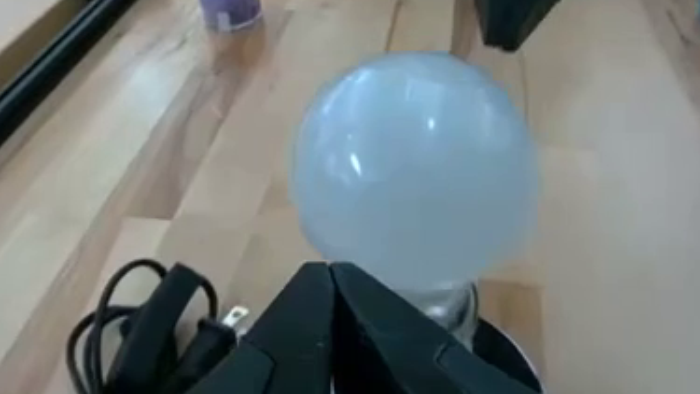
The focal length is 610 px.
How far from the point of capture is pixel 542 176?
0.329 metres

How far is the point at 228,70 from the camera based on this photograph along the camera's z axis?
1.412 ft

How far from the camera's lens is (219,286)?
0.925ft

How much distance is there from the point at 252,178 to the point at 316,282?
0.251 m

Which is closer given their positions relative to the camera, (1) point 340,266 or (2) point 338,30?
(1) point 340,266

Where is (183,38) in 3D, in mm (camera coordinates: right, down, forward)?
(-134, -128, 471)

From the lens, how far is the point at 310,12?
488 millimetres

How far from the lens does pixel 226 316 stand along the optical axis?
267 millimetres

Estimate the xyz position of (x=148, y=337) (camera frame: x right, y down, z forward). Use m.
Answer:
(-0.080, 0.056, 0.233)

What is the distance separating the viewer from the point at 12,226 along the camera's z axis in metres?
0.318

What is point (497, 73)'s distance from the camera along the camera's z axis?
1.324ft

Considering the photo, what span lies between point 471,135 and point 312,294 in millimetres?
57

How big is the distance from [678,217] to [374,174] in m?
0.232

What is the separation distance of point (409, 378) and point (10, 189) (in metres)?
0.349

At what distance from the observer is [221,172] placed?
34.4 cm

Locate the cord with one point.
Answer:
(142, 331)

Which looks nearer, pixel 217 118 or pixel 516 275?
pixel 516 275

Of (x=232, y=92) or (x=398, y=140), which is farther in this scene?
(x=232, y=92)
